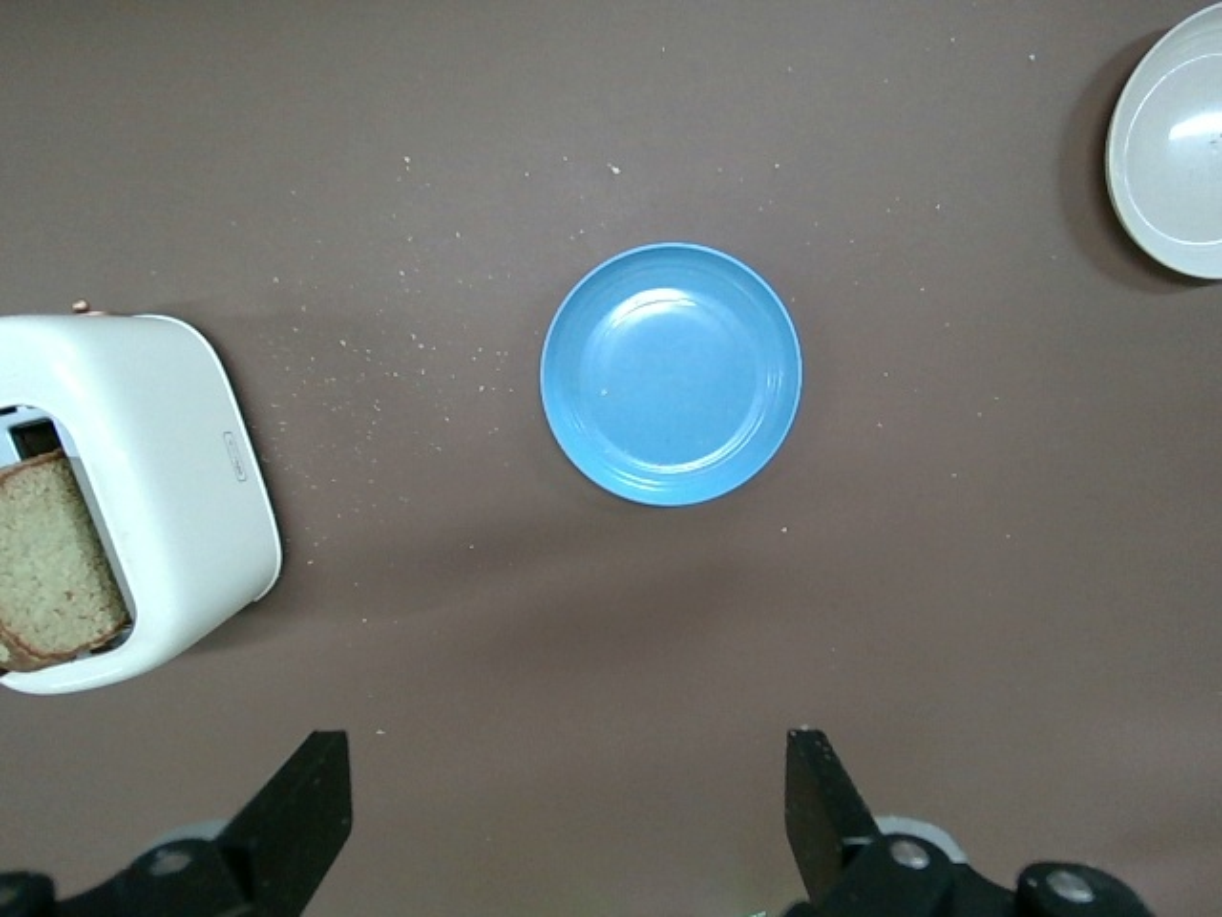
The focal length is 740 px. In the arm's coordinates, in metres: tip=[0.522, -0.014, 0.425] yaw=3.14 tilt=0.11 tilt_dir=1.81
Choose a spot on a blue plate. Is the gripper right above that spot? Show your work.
Blue plate: pixel (673, 358)
Where the gripper would land: (589, 441)
Offset right in the picture ≈ 0.067 m
Offset up in the picture ≈ 0.062 m
Picture right, in the arm's axes = (cos(yaw), sin(yaw)) = (cos(3.14), sin(3.14)) = (-1.000, 0.002)
Picture up, in the arm's axes = (-sin(yaw), cos(yaw)) = (-0.002, -1.000)
Move = offset right × picture right + offset up × picture up = 0.067 × (-1.000, 0.002) + 0.062 × (-0.002, -1.000) = (-0.067, -0.062) m
Target = tip + move = (0.522, -0.014) + (-0.067, -0.062) = (0.455, -0.076) m
Distance to move = √((-0.067)² + (-0.062)²) = 0.091 m
Lined up (within 0.02 m)? 0.091 ≥ 0.02, so no
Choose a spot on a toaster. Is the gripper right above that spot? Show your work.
Toaster: pixel (128, 392)
Where the gripper would land: (589, 441)
Offset right in the picture ≈ -0.271 m
Offset up in the picture ≈ 0.058 m
Picture right, in the arm's axes = (cos(yaw), sin(yaw)) = (cos(3.14), sin(3.14)) = (-1.000, 0.002)
Picture up, in the arm's axes = (-sin(yaw), cos(yaw)) = (-0.002, -1.000)
Move = offset right × picture right + offset up × picture up = -0.271 × (-1.000, 0.002) + 0.058 × (-0.002, -1.000) = (0.271, -0.059) m
Target = tip + move = (0.522, -0.014) + (0.271, -0.059) = (0.793, -0.073) m
Distance to move = √(0.271² + (-0.059)²) = 0.277 m
Lined up (within 0.02 m)? 0.277 ≥ 0.02, so no
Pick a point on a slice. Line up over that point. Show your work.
Slice: pixel (62, 602)
Where the gripper would land: (589, 441)
Offset right in the picture ≈ -0.292 m
Offset up in the picture ≈ -0.052 m
Picture right, in the arm's axes = (cos(yaw), sin(yaw)) = (cos(3.14), sin(3.14)) = (-1.000, 0.002)
Picture up, in the arm's axes = (-sin(yaw), cos(yaw)) = (-0.002, -1.000)
Move = offset right × picture right + offset up × picture up = -0.292 × (-1.000, 0.002) + (-0.052) × (-0.002, -1.000) = (0.292, 0.051) m
Target = tip + move = (0.522, -0.014) + (0.292, 0.051) = (0.814, 0.037) m
Distance to move = √(0.292² + 0.051²) = 0.296 m
Lined up before moving (within 0.02 m)? 0.296 ≥ 0.02, so no
